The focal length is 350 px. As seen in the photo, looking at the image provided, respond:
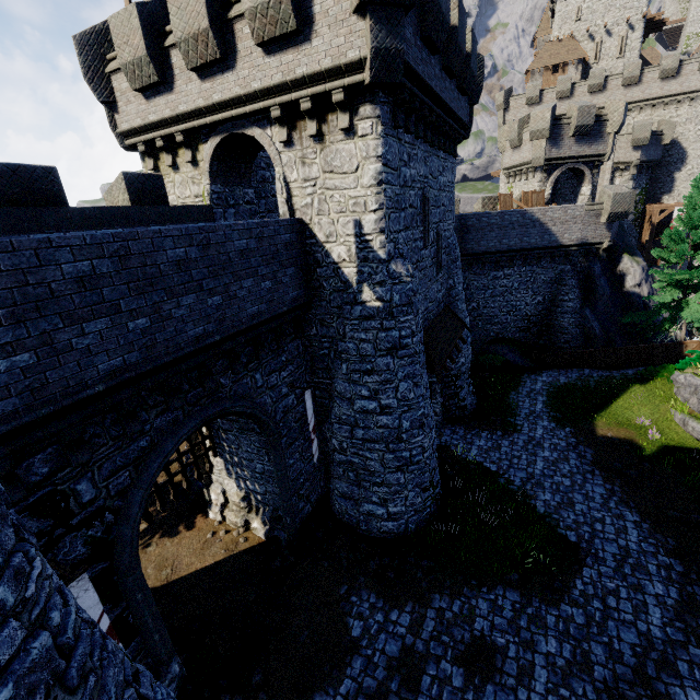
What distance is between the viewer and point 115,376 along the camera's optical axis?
6.35 m

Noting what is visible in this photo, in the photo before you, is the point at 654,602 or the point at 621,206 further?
the point at 621,206

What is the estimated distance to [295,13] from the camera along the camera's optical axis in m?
8.34

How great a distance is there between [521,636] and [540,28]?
80014 millimetres

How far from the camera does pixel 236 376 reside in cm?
973

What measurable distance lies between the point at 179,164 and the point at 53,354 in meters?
9.70

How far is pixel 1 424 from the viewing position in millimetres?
5004

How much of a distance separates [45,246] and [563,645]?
14.3 metres

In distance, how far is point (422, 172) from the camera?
12.4m

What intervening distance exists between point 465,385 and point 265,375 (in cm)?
1285

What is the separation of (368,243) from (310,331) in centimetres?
382

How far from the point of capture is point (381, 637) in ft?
31.7

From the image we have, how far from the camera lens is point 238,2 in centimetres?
917

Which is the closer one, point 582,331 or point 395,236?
point 395,236

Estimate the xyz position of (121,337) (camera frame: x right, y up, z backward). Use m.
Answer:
(-4.16, 0.23, -6.39)

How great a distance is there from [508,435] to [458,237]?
13024 mm

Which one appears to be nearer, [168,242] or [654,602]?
[168,242]

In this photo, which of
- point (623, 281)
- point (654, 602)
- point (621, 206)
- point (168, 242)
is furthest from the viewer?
point (623, 281)

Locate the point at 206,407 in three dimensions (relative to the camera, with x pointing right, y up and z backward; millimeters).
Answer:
(-3599, -1437, -8758)

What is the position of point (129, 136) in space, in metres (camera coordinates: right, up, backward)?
(-7.86, 7.62, -12.48)

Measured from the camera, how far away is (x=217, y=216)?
12.4m

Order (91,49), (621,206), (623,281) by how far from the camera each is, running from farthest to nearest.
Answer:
1. (623,281)
2. (621,206)
3. (91,49)

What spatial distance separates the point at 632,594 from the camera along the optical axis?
10094mm
